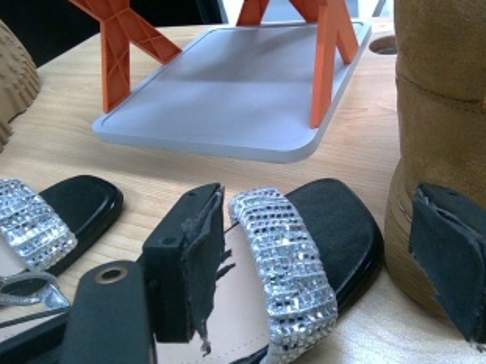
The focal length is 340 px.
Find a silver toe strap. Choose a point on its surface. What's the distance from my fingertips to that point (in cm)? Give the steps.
Where the fingertips would meet: pixel (315, 206), depth ≈ 11.2 cm
Silver toe strap: pixel (302, 302), depth ≈ 13.8 cm
Ahead = object depth - fingertip depth = 13.8 - 11.2 = 2.6 cm
Right of the fingertips ≈ -0.3 cm
Down from the fingertips ≈ 4.0 cm
Straight-line distance = sqrt(ahead^2 + right^2 + down^2) = sqrt(2.6^2 + (-0.3)^2 + 4.0^2) = 4.8 cm
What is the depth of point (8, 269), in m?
0.228
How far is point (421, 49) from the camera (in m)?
0.116
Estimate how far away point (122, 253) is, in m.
0.231
